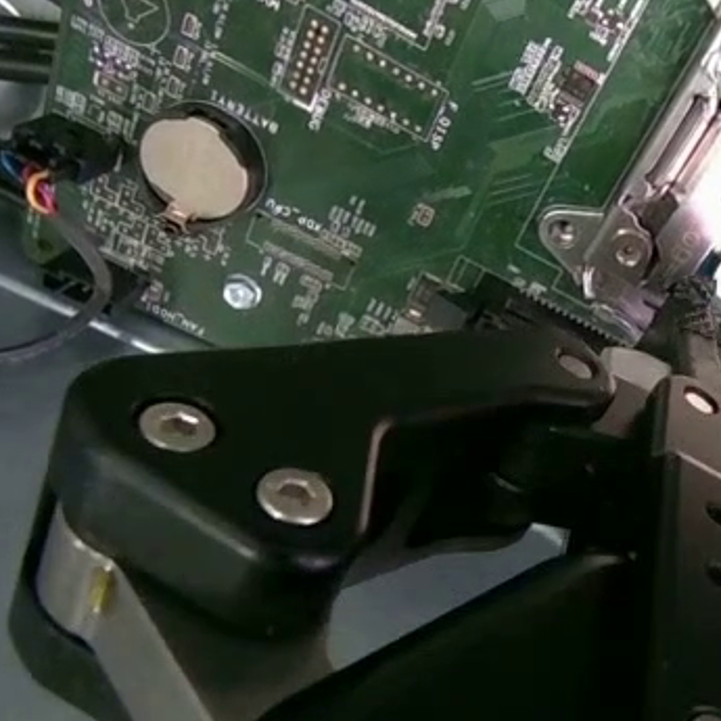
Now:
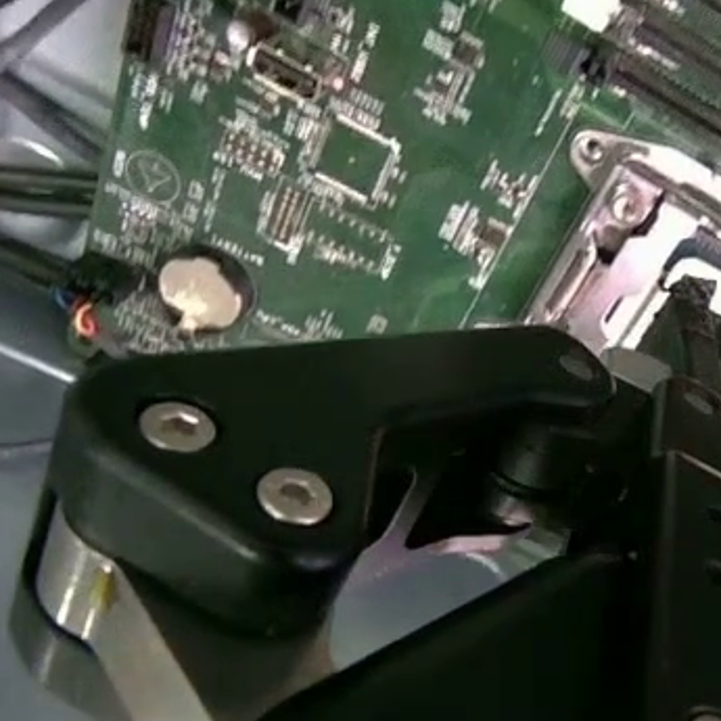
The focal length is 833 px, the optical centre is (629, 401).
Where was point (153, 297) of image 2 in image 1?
[133, 180]
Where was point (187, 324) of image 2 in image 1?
[176, 212]
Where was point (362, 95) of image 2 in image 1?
out of view
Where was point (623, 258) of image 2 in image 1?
out of view
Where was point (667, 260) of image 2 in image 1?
out of view
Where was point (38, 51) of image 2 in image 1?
out of view
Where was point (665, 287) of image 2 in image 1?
out of view
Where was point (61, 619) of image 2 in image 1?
on the gripper
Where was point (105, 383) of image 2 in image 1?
on the gripper
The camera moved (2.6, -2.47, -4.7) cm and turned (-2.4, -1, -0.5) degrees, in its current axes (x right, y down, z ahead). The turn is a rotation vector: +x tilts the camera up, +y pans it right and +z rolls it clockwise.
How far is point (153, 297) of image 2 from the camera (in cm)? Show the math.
Same point in image 1: (133, 180)
Lens distortion: too large to triangulate
Depth by eye ≈ 20.9 cm
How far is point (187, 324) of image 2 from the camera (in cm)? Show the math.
Same point in image 1: (176, 212)
Lens distortion: small
With the camera's turn undone = (176, 212) rotated by (2.4, 1, 0.5) degrees = (192, 173)
Shift in y = 173 - 324 = -151 px
Pixels from centre = 173 - 401 = -228 px
Depth = (focal length * move down - pixels from centre * move ahead) / shift = (833 * (-2.47) - (-228) * (-4.7)) / (-151) = (-2057.51 - 1071.6) / (-151) = -3129.11 / (-151) = 20.7 cm
